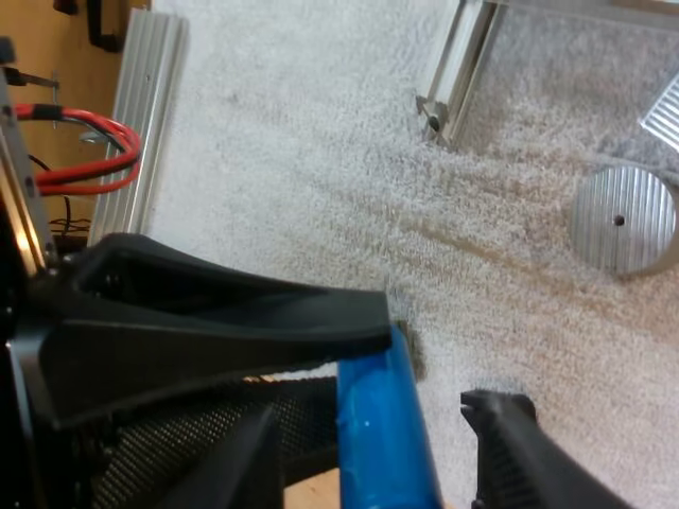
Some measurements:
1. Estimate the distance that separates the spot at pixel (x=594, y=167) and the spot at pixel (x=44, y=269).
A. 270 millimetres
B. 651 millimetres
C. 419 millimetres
A
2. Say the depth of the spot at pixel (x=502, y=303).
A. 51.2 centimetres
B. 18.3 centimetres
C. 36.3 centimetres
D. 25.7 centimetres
C
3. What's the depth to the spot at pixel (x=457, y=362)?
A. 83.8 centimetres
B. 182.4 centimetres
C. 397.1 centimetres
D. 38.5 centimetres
D
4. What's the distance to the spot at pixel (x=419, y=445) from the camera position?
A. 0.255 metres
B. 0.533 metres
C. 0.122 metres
C
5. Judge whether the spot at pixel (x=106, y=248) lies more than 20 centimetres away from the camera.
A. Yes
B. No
B
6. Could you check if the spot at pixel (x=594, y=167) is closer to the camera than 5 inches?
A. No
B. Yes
A
